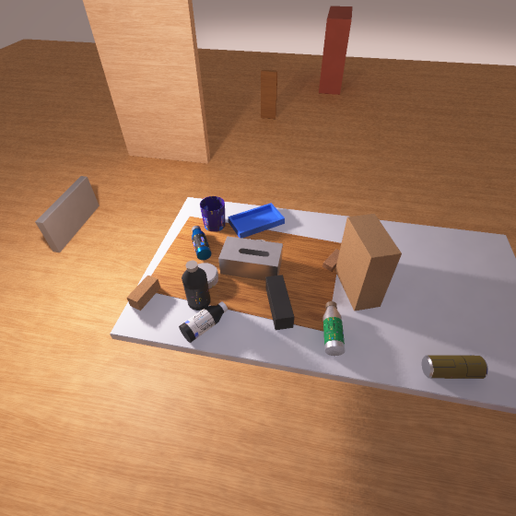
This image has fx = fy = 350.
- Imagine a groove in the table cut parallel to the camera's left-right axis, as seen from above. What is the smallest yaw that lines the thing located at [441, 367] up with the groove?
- Around 1 deg
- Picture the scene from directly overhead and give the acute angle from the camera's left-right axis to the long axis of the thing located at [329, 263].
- Around 51 deg
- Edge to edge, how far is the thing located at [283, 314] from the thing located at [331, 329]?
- Around 78 millimetres
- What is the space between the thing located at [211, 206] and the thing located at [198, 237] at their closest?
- Around 23 millimetres
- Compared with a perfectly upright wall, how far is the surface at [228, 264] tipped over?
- Around 1 deg
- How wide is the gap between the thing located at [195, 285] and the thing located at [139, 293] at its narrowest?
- Around 98 millimetres
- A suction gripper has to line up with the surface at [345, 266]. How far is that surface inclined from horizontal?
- Around 90 deg
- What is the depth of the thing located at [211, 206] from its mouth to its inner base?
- Around 90 millimetres
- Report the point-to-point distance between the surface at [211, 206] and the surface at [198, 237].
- Around 156 millimetres
